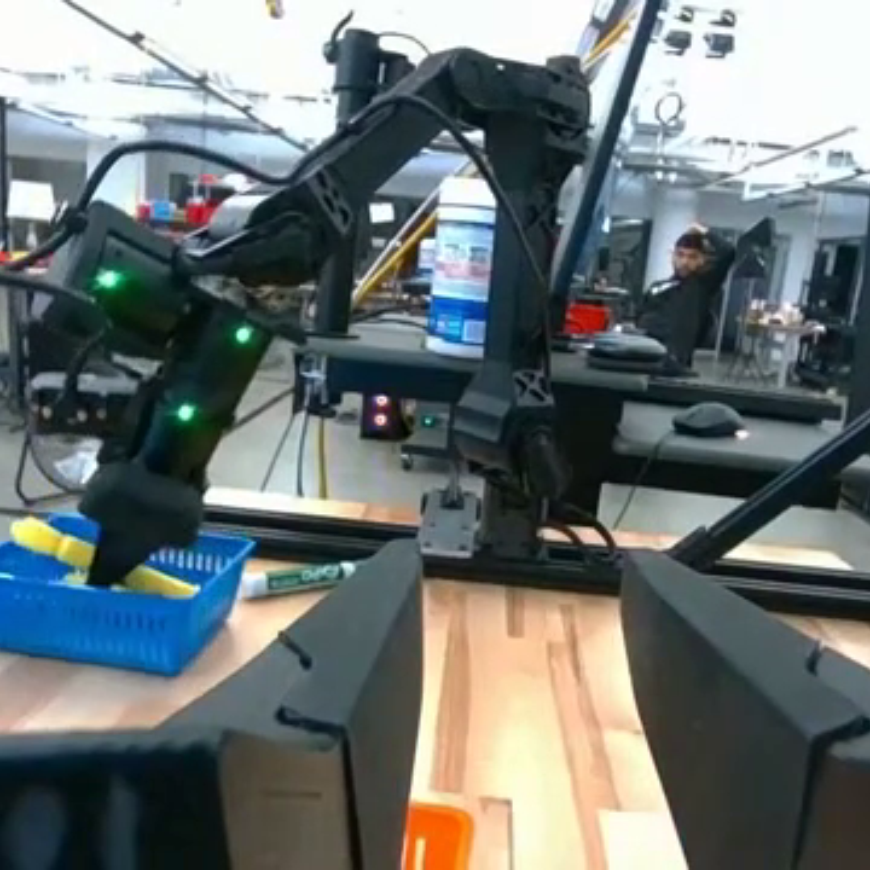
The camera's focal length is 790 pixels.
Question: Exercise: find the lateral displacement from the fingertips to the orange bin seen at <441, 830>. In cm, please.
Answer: left by 1.8

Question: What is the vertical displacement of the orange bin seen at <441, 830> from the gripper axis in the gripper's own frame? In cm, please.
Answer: down by 18.3

